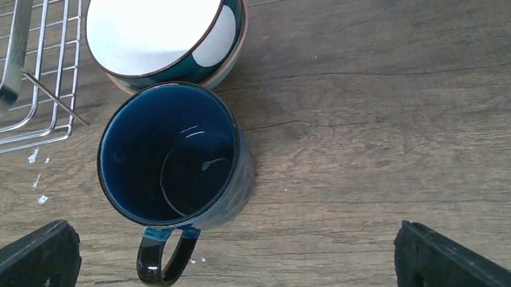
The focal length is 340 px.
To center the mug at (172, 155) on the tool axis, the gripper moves 5 centimeters left and 7 centimeters down.
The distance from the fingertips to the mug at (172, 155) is 19 centimeters.
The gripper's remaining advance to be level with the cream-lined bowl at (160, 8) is 18 centimeters.
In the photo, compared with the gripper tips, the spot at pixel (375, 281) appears lower.
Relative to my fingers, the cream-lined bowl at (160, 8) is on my left.
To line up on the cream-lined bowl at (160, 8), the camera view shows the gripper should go up.
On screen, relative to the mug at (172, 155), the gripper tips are lower.
